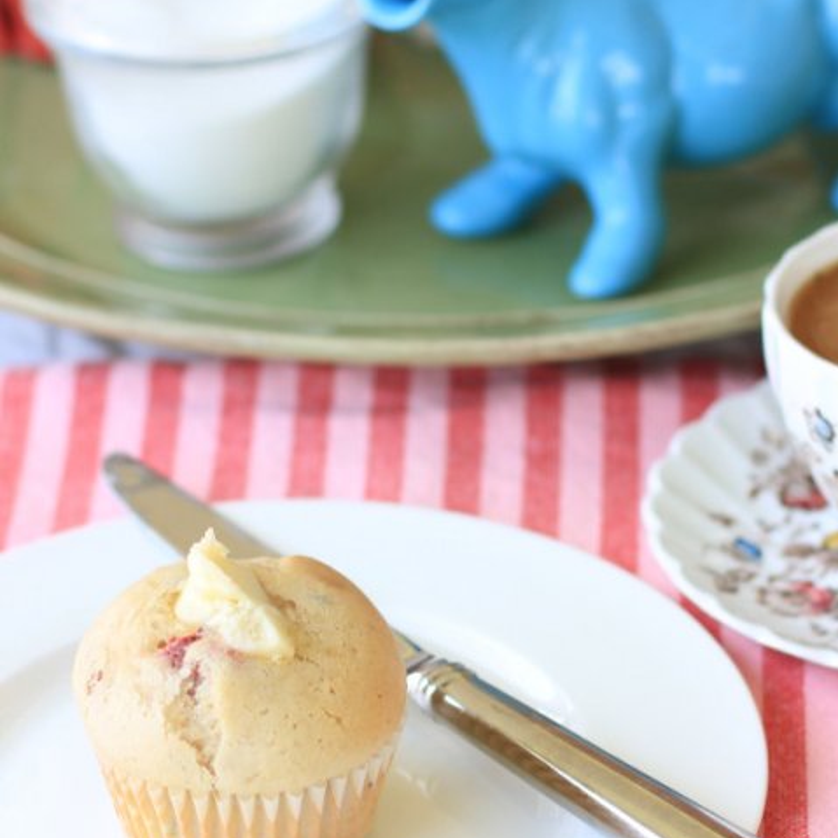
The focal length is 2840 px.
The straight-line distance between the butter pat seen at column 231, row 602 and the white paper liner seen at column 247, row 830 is 4 cm.
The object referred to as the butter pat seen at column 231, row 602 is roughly 3 cm long.
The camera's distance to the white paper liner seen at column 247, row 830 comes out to 56 cm.
